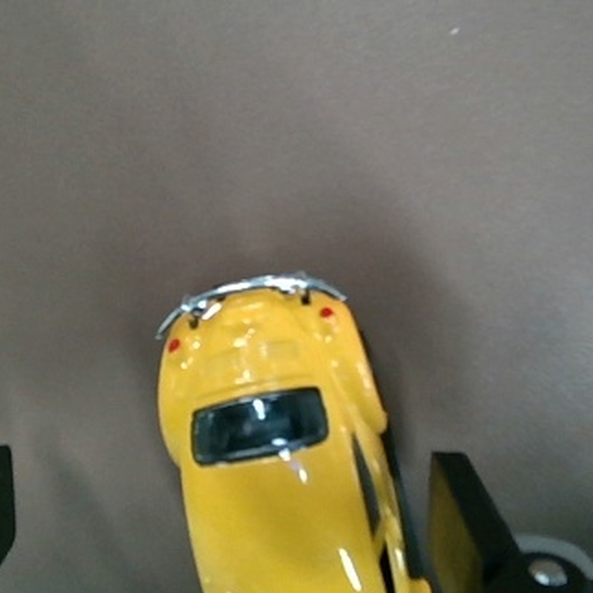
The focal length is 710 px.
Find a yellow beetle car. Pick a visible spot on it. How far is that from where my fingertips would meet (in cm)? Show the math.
Where the fingertips would meet: pixel (227, 467), depth ≈ 16.4 cm
Yellow beetle car: pixel (272, 412), depth ≈ 13.6 cm
Forward = object depth − fingertip depth = 13.6 − 16.4 = -2.8 cm
Right of the fingertips ≈ 1.0 cm
Down from the fingertips ≈ -2.1 cm
Total distance = √(forward² + right² + down²) = √((-2.8)² + 1.0² + (-2.1)²) = 3.6 cm
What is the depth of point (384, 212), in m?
0.160
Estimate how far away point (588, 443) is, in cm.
16.4
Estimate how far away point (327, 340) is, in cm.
14.3
